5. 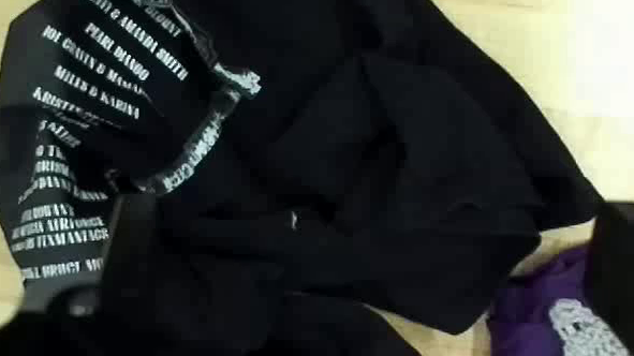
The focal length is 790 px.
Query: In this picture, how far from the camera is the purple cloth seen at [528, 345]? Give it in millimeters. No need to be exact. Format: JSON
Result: {"result_mm": 468}
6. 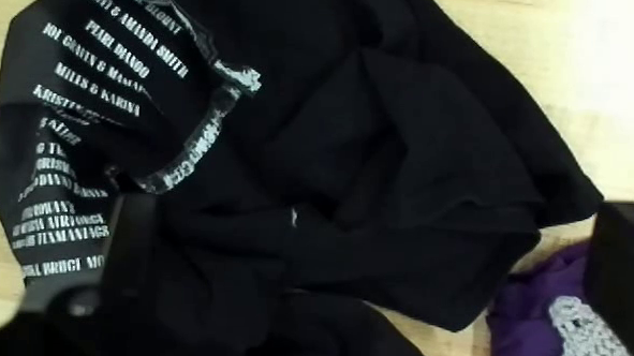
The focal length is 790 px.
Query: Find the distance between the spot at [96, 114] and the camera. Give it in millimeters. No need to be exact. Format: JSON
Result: {"result_mm": 416}
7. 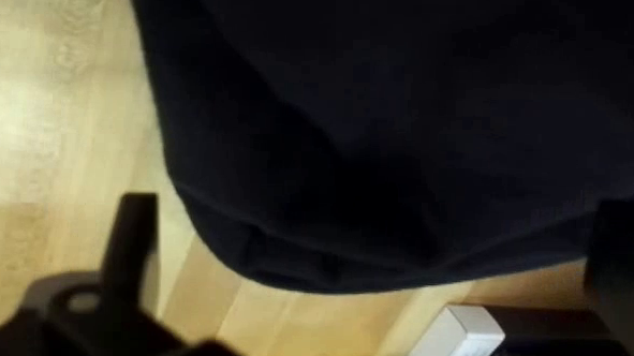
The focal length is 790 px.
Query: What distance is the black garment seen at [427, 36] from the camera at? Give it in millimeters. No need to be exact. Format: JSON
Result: {"result_mm": 189}
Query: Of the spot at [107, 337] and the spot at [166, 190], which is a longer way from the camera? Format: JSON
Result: {"result": "spot at [166, 190]"}
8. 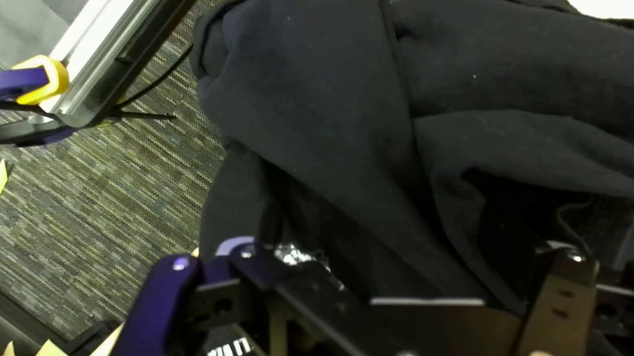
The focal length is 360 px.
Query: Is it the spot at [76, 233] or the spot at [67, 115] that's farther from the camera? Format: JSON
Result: {"result": "spot at [76, 233]"}
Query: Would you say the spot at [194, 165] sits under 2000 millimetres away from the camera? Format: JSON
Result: {"result": true}
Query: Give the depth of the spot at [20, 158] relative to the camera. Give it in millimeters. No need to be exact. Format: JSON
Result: {"result_mm": 1343}
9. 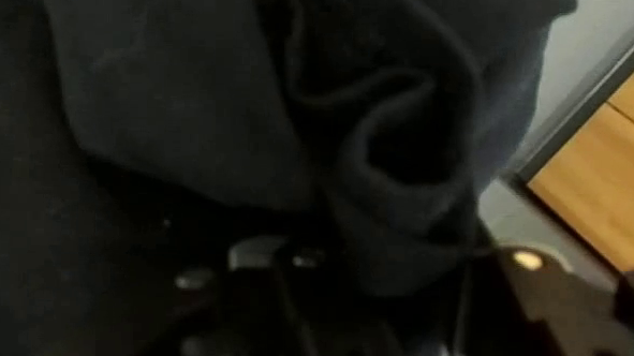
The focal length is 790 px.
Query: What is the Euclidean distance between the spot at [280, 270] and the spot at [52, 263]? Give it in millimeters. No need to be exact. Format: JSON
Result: {"result_mm": 54}
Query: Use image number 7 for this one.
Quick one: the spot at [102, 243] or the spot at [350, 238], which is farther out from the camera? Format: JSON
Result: {"result": "spot at [102, 243]"}
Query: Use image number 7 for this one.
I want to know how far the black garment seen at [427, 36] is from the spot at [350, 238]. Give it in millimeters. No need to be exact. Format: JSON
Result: {"result_mm": 58}
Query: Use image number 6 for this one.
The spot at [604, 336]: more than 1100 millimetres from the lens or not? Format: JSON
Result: {"result": false}
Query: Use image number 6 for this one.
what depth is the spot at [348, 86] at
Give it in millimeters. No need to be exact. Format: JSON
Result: {"result_mm": 434}
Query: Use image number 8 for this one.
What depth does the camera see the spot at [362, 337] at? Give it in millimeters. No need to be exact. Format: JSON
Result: {"result_mm": 72}
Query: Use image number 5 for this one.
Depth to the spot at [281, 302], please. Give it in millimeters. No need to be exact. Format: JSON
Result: {"result_mm": 490}
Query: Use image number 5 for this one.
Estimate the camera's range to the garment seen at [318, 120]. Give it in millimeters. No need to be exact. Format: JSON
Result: {"result_mm": 435}
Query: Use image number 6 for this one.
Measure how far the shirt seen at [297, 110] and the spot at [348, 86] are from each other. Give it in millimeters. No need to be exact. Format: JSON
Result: {"result_mm": 31}
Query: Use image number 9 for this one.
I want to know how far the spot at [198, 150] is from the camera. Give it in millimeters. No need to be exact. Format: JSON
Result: {"result_mm": 146}
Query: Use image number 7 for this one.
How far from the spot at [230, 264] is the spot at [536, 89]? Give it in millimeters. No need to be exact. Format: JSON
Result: {"result_mm": 113}
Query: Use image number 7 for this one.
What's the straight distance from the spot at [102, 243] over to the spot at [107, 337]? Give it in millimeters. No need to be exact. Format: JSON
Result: {"result_mm": 179}
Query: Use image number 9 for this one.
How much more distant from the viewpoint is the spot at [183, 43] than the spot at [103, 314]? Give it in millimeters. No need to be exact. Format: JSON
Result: {"result_mm": 34}
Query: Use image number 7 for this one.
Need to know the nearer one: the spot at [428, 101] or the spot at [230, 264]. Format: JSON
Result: {"result": "spot at [428, 101]"}
